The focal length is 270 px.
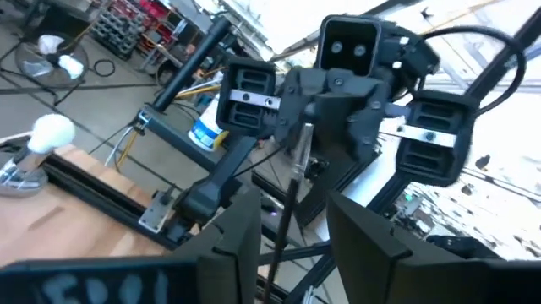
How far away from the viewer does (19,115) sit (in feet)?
7.055

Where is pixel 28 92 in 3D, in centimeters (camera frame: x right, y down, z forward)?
(-223.9, -56.8, 247.9)

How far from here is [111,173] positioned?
71.1 centimetres

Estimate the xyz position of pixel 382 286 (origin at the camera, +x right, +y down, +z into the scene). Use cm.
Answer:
(2.6, 3.2, 6.5)

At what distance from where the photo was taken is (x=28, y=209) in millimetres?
471

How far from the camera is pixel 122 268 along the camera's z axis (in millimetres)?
35

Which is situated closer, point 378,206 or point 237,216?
point 237,216

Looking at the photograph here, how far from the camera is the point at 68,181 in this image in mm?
565

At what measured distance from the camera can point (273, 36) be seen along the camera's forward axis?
4339 millimetres

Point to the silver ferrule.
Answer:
(301,141)

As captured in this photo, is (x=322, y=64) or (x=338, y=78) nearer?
(x=338, y=78)

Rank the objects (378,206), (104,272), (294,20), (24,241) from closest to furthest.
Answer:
(104,272)
(24,241)
(378,206)
(294,20)

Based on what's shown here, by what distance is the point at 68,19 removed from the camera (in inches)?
135.73

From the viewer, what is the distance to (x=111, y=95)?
3.827 meters

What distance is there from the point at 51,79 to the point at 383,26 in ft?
11.132

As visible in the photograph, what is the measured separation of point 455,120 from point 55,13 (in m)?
4.588

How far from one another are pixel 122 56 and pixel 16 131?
3411 mm

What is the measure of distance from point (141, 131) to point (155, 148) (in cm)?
245.4
